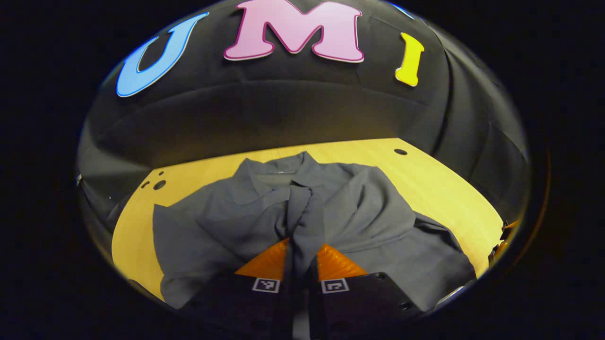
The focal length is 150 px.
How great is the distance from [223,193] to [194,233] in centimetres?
12.7

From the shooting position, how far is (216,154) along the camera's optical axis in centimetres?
44.3

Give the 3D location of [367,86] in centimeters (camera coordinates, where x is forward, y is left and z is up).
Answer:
(35.1, -19.4, 29.3)

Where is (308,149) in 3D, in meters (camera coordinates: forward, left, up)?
(0.471, -0.022, 0.085)

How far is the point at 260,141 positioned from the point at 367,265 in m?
0.445

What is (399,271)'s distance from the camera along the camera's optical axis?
0.438ft

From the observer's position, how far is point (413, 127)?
52.4 cm

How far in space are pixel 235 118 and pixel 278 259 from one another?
0.395 metres

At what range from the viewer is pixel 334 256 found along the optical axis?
104mm

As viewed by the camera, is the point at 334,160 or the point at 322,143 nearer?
the point at 334,160

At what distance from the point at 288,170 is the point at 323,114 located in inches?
8.38

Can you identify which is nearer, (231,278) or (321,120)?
(231,278)

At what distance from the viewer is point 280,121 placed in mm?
404

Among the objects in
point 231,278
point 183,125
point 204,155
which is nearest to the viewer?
point 231,278

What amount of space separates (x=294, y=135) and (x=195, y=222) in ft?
1.243

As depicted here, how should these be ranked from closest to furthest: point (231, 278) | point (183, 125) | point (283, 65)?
1. point (231, 278)
2. point (283, 65)
3. point (183, 125)

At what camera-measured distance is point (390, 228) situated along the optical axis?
18.5 centimetres

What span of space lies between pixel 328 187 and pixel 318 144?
0.246 meters

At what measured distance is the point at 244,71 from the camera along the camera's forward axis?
0.261 metres

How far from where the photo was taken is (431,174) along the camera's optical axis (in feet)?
1.127

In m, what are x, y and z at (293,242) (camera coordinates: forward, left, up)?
(0.127, 0.008, -0.074)

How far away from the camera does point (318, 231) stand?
138mm

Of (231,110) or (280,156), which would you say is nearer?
(231,110)
